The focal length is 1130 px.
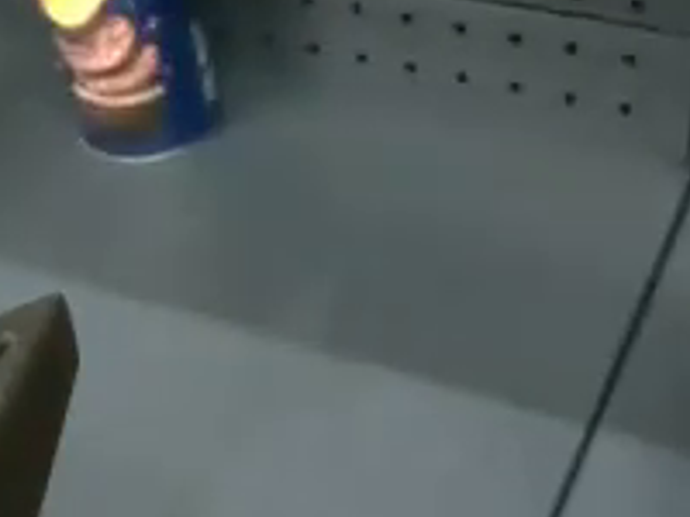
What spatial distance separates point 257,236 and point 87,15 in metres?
0.107

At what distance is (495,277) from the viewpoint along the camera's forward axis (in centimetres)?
42.9

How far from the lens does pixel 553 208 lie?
1.492 ft

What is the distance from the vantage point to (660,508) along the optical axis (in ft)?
1.126

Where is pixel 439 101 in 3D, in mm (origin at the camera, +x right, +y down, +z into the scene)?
(44, -69, 507)

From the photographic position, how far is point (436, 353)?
1.324 ft

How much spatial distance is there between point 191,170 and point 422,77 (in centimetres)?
11.0

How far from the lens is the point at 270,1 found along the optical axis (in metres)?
0.521

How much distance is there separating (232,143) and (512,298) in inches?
6.27

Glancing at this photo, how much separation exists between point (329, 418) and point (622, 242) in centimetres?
13.9

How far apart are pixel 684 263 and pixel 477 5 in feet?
0.457

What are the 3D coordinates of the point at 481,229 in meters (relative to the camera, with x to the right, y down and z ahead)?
(0.056, -0.011, 0.450)

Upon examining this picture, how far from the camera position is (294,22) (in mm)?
521

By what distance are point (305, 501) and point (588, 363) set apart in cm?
11.1

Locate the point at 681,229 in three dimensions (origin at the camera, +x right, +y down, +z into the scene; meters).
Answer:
(0.134, -0.011, 0.437)

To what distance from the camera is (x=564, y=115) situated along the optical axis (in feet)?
1.579

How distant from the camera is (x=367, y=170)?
0.486 m

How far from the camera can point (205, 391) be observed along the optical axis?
1.326ft
